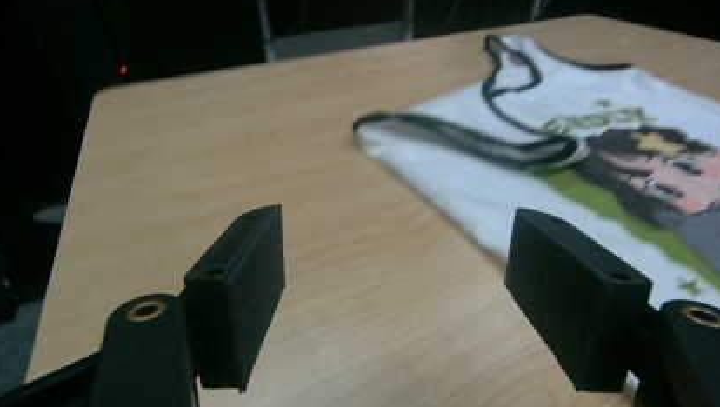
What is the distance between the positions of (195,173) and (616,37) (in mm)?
619

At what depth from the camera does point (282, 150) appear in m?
0.32

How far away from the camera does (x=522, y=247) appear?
96 mm

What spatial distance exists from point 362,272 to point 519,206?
0.12 metres

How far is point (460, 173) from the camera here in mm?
279

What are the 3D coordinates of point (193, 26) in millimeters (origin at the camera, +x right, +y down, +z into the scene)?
(-808, -860, 1823)

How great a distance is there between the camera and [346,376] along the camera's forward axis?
0.16 meters

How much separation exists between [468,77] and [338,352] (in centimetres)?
37.1

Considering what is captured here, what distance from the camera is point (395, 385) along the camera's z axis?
0.16m

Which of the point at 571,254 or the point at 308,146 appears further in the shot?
the point at 308,146

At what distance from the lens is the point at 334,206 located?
255 mm

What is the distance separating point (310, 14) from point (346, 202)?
1899mm

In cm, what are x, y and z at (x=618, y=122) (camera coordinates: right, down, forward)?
(23.2, -7.3, 33.6)

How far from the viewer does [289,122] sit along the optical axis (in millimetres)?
356

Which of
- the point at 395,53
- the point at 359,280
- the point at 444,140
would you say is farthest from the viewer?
the point at 395,53

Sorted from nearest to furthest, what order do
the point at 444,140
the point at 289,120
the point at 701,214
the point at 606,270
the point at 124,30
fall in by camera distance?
1. the point at 606,270
2. the point at 701,214
3. the point at 444,140
4. the point at 289,120
5. the point at 124,30

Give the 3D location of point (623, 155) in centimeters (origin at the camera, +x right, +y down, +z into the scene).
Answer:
(20.6, -3.7, 29.3)

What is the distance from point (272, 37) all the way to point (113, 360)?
194.8cm

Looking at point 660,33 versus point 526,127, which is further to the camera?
point 660,33

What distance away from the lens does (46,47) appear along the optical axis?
3.355 ft

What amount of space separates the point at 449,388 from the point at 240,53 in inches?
78.46

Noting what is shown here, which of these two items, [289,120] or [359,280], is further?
[289,120]

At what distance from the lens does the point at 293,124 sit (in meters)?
0.35
